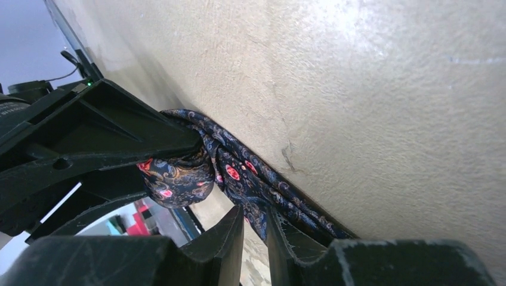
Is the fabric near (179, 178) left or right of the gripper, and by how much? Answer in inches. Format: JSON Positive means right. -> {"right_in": -1.9}
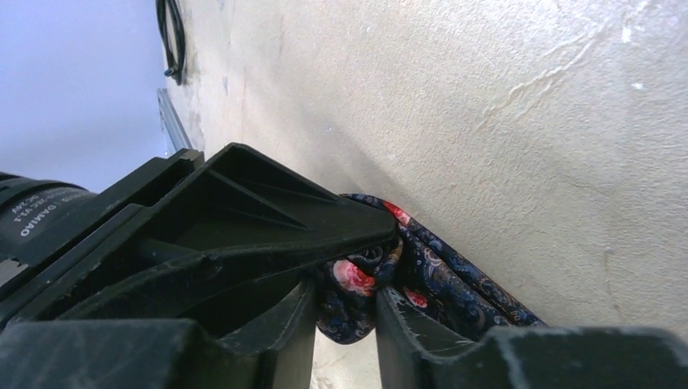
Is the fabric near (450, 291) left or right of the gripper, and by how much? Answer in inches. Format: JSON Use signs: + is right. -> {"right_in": 1.6}
